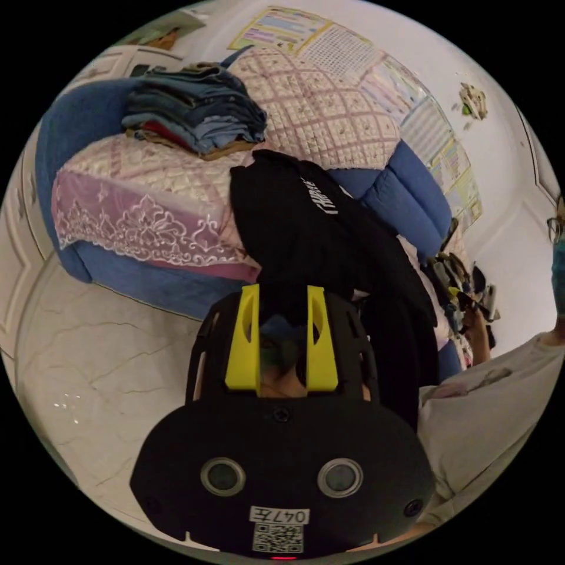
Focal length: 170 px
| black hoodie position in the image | [306, 235] |
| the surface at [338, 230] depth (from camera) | 61.1 centimetres. |
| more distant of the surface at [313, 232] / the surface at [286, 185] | The surface at [286, 185]. |
